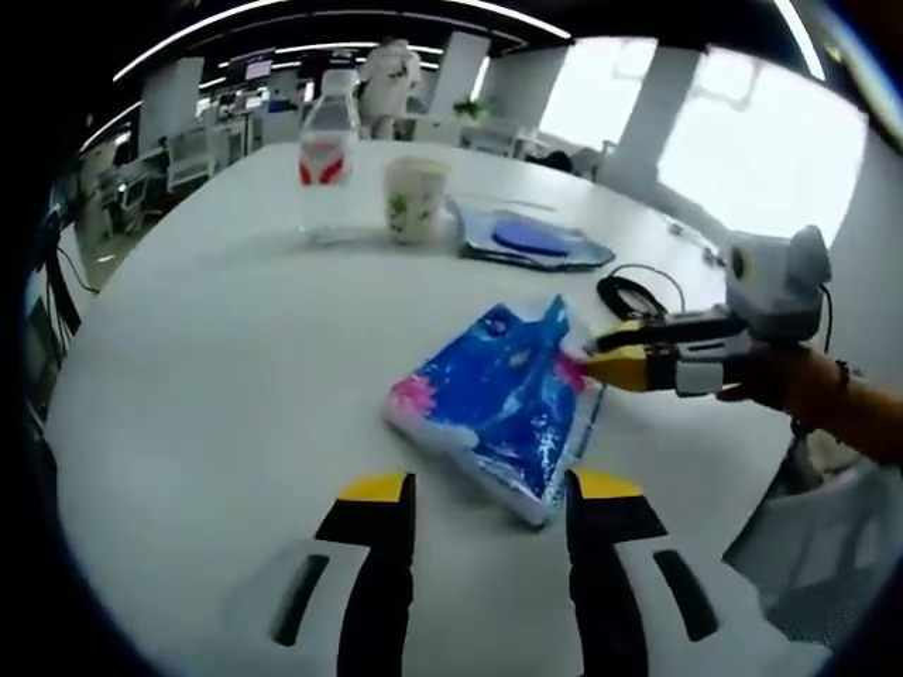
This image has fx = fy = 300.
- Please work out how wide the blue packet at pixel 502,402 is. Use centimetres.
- 11 cm.
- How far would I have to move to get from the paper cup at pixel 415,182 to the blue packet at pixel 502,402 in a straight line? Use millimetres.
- 210 mm.
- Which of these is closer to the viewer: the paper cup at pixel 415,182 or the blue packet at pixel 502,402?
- The blue packet.
